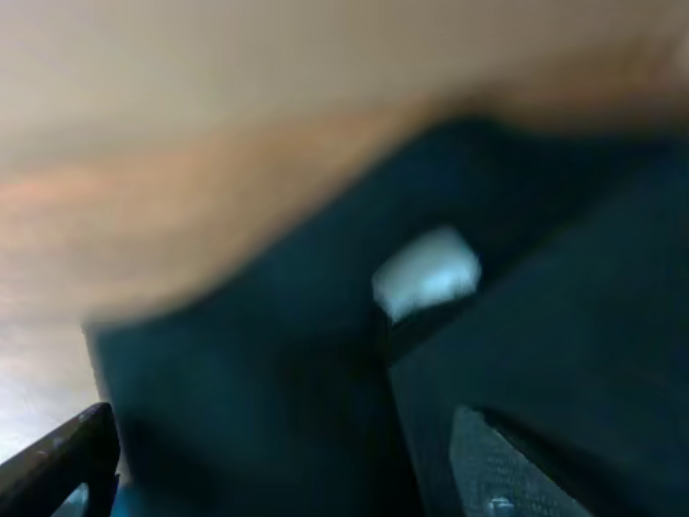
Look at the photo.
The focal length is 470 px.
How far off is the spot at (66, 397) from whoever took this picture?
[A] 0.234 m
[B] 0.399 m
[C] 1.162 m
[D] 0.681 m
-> [A] 0.234 m
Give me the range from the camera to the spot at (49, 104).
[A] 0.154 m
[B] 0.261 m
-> [B] 0.261 m
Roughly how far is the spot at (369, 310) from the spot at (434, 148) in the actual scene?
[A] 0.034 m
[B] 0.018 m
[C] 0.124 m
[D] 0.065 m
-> [C] 0.124 m
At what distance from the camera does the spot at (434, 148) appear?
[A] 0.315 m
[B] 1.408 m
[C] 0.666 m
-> [A] 0.315 m
